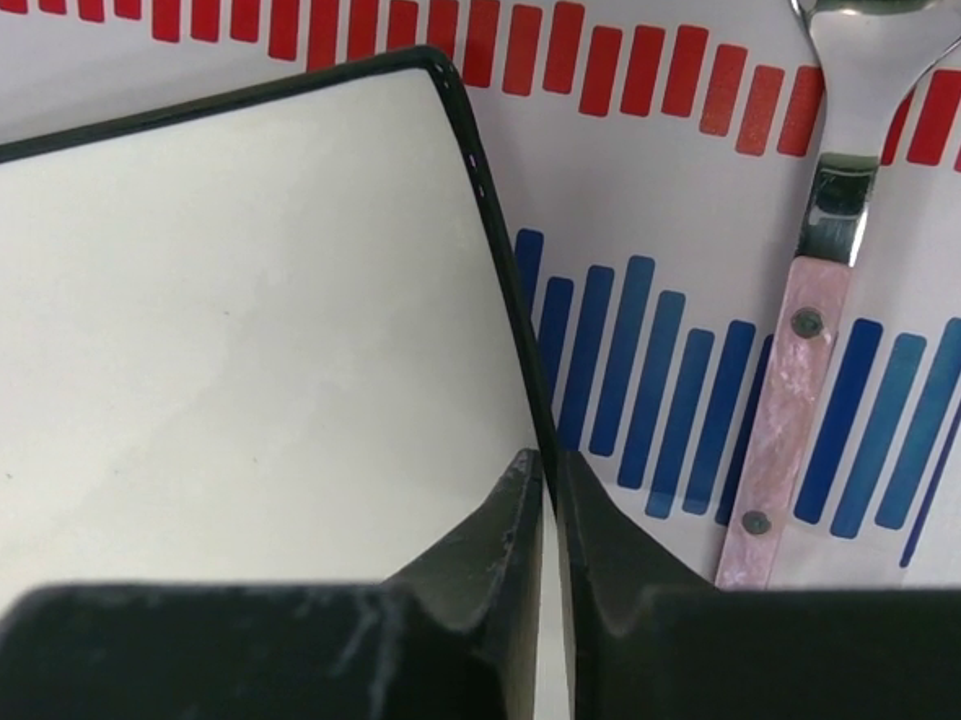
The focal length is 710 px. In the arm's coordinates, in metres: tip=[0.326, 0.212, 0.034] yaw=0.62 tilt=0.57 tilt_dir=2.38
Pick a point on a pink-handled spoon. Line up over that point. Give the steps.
Pink-handled spoon: at (802, 359)
Where the gripper would land: (564, 424)
Gap right in the picture ≈ 0.054 m
Gap up in the picture ≈ 0.018 m
Picture right, in the arm's axes = (cos(yaw), sin(yaw)) = (cos(0.62), sin(0.62)) = (0.814, 0.581)
Picture up, in the arm's axes = (-sin(yaw), cos(yaw)) = (-0.581, 0.814)
Move = gap right · picture right + gap up · picture up = 0.054 · (0.814, 0.581) + 0.018 · (-0.581, 0.814) = (0.033, 0.046) m
Goal = tip + move = (0.326, 0.212) + (0.033, 0.046) = (0.359, 0.258) m
Distance to move = √(0.033² + 0.046²) = 0.057 m
Lined up before the move (within 0.02 m)? 0.057 ≥ 0.02, so no
